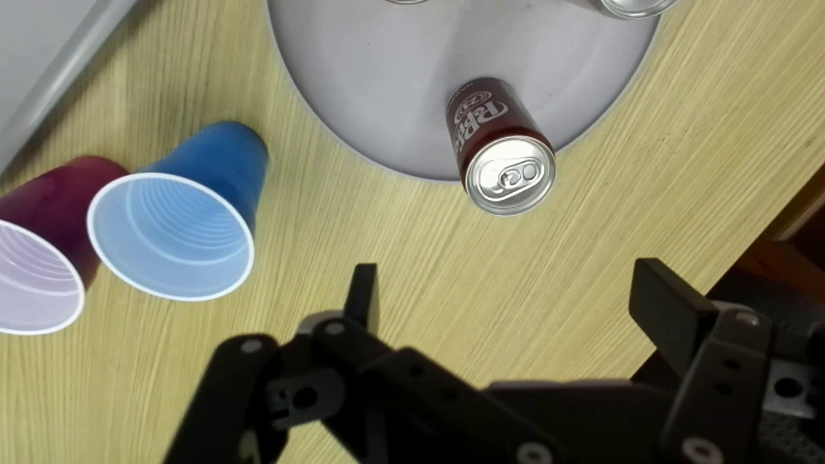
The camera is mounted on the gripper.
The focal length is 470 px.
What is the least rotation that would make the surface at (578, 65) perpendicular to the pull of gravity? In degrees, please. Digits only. 4
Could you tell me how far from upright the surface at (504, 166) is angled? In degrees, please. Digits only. 88
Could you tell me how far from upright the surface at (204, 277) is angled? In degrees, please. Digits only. 10
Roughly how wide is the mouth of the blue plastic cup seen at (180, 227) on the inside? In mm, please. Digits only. 85
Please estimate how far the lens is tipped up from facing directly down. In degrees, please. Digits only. 34
